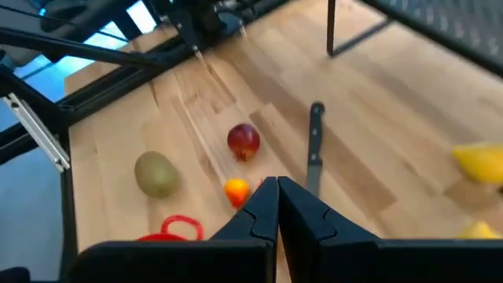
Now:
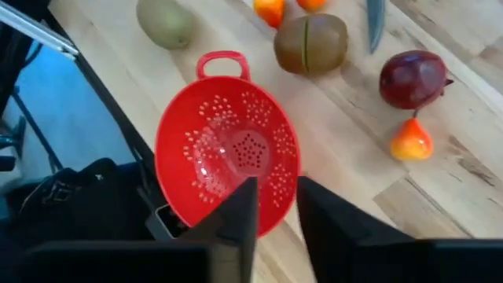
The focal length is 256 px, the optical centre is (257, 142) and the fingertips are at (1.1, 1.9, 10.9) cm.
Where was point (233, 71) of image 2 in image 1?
[190, 234]
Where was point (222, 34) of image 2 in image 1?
[195, 198]
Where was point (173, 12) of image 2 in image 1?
[164, 172]
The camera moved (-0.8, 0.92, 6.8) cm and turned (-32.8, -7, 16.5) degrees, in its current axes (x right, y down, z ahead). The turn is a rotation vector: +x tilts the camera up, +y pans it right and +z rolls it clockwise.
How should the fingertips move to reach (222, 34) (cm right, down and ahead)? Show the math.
In image 1: (195, 198)
Lens distortion: small
With the camera's turn undone = (195, 198) rotated by (32.8, 7, -16.5) degrees = (223, 60)
Shift in y = 60 - 34 = 26 px
Pixels from centre = 60 - 142 = -82 px
Depth = (focal length * move down - pixels from centre * move ahead) / shift = (256 * 0.92 - (-82) * 6.8) / 26 = (235.52 - (-557.6)) / 26 = 793.12 / 26 = 30.5 cm
Right of the camera = (x - centre x) * depth / focal length = (222 - 257) * 30.5 / 256 = -4.2 cm
Down from the camera = (y - centre y) * depth / focal length = (34 - 142) * 30.5 / 256 = -12.9 cm
From the fingertips = (right, down, depth) - fingertips = (-4.2, -12.9, 30.5) - (1.1, 1.9, 10.9) = (-5.3, -14.8, 19.6) cm
If I closed now, would that point be between the fingertips? no
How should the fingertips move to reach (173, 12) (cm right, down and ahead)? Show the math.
In image 1: (164, 172)
Lens distortion: small
With the camera's turn undone = (164, 172) rotated by (32.8, 7, -16.5) degrees = (184, 44)
Shift in y = 44 - 12 = 32 px
Pixels from centre = 44 - 142 = -98 px
Depth = (focal length * move down - pixels from centre * move ahead) / shift = (256 * 0.92 - (-98) * 6.8) / 32 = (235.52 - (-666.4)) / 32 = 901.92 / 32 = 28.2 cm
Right of the camera = (x - centre x) * depth / focal length = (173 - 257) * 28.2 / 256 = -9.3 cm
Down from the camera = (y - centre y) * depth / focal length = (12 - 142) * 28.2 / 256 = -14.3 cm
From the fingertips = (right, down, depth) - fingertips = (-9.3, -14.3, 28.2) - (1.1, 1.9, 10.9) = (-10.4, -16.2, 17.3) cm
If I closed now, would that point be between the fingertips? no
